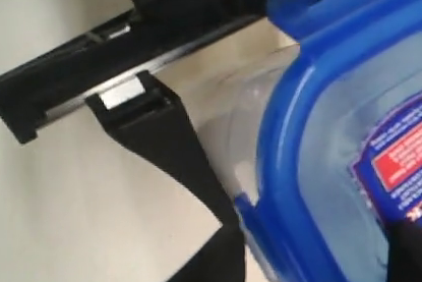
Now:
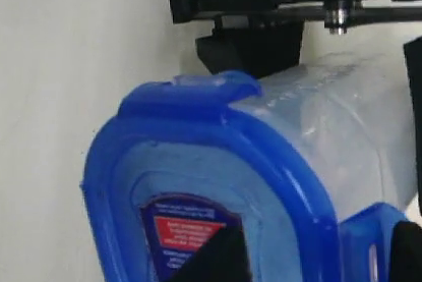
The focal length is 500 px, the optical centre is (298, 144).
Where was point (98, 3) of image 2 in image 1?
out of view
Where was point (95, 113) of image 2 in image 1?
out of view
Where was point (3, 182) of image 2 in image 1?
out of view
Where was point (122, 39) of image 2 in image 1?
out of view
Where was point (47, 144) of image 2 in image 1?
out of view
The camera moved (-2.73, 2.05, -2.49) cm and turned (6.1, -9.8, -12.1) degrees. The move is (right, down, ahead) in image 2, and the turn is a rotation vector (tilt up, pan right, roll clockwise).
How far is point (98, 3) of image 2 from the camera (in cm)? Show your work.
In image 1: out of view, so can't triangulate
Depth: about 26.5 cm
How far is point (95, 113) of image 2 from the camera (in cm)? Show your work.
In image 1: out of view, so can't triangulate
Depth: about 26.5 cm
